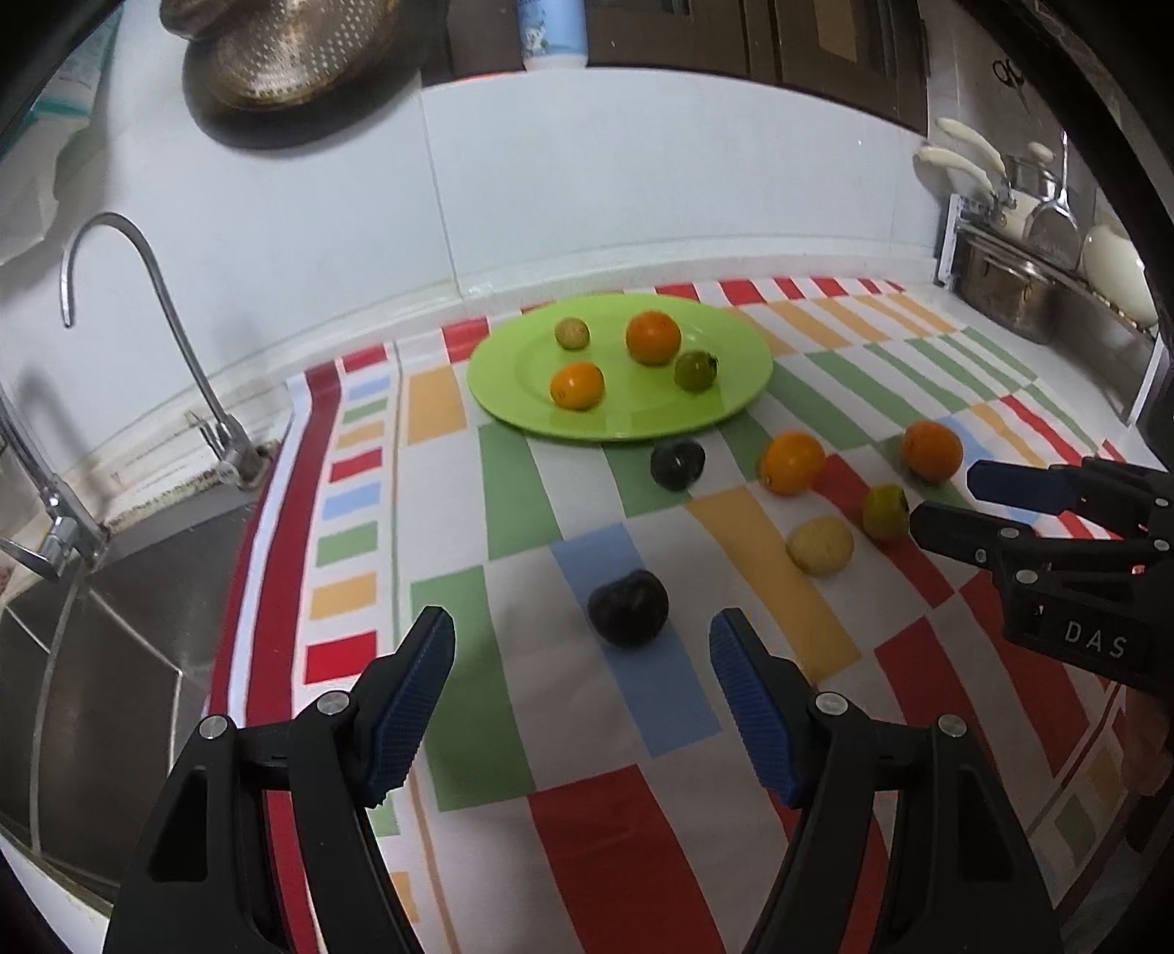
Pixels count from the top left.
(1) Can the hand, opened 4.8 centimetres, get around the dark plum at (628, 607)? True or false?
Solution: true
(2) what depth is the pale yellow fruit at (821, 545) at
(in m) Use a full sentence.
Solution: Seen from the camera, the pale yellow fruit at (821, 545) lies at a depth of 0.173 metres.
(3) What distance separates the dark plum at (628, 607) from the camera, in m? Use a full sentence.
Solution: The distance from the camera to the dark plum at (628, 607) is 0.161 metres.
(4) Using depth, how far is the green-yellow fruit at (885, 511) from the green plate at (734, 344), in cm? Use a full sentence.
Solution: A string stretched from the green-yellow fruit at (885, 511) to the green plate at (734, 344) would measure 18.6 centimetres.
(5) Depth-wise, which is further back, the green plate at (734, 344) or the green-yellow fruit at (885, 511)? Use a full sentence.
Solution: Looking at the green plate at (734, 344) and the green-yellow fruit at (885, 511), the one further back is the green plate.
